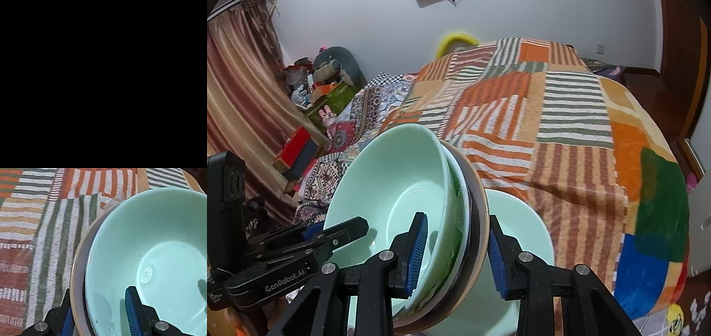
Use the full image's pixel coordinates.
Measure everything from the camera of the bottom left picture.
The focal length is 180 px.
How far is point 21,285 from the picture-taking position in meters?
0.227

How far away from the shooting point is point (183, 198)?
0.430 ft

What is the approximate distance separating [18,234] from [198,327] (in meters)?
0.272

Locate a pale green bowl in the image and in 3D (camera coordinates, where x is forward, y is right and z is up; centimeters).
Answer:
(175, 268), at (14.9, 6.3, -1.5)

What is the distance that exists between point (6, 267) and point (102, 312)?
0.622ft

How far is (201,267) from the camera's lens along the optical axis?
149mm

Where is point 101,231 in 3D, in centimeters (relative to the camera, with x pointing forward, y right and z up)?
(10.8, -0.1, 1.2)

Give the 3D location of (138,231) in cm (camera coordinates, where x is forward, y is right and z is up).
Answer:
(13.5, 2.7, 1.6)

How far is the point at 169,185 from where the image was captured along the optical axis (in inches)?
16.22

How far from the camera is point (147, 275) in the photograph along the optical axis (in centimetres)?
14.4

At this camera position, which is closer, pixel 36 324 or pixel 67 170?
pixel 36 324

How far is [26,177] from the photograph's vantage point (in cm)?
33.5

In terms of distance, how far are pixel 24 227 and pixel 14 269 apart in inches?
2.97

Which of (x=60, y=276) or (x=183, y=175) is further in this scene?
(x=183, y=175)

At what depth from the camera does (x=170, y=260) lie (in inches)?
5.89

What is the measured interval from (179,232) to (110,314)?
93mm

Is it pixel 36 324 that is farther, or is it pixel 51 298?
pixel 51 298

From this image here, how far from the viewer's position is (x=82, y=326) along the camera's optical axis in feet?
0.293
